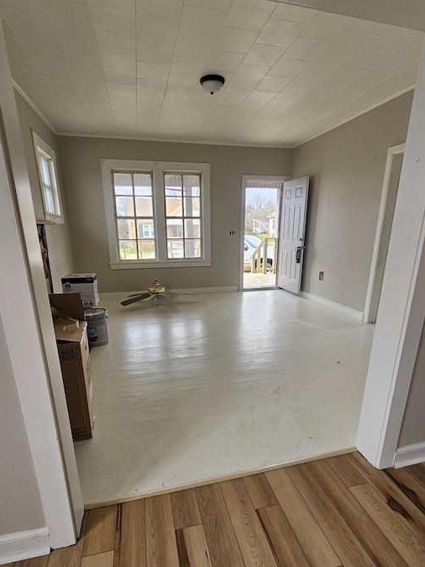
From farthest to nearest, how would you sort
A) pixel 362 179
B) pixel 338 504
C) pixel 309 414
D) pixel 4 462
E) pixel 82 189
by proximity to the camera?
pixel 82 189
pixel 362 179
pixel 309 414
pixel 338 504
pixel 4 462

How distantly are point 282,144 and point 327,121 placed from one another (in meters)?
1.24

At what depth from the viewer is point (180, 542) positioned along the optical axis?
42.2 inches

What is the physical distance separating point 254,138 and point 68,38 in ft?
10.5

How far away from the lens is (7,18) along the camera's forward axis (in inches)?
83.6

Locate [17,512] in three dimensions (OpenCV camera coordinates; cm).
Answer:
(-73, 86, 100)

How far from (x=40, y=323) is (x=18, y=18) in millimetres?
2367

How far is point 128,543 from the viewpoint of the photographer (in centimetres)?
107

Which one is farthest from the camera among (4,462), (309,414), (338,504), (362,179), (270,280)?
(270,280)

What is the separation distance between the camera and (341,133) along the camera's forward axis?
4.24 metres

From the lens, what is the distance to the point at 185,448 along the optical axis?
5.15 feet

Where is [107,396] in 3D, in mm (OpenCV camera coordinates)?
(-792, 865, 2113)

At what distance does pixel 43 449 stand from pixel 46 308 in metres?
0.49

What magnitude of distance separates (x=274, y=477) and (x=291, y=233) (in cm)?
444

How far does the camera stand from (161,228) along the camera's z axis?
208 inches

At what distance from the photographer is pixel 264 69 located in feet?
9.10

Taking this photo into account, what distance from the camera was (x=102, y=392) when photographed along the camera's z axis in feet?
7.08

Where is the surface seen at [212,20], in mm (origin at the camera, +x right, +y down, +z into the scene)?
(-4, -1741, 2153)

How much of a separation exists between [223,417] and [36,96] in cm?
378

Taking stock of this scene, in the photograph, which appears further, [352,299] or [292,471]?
[352,299]

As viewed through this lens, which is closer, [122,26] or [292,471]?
[292,471]

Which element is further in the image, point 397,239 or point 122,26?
point 122,26

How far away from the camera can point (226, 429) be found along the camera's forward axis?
5.67ft
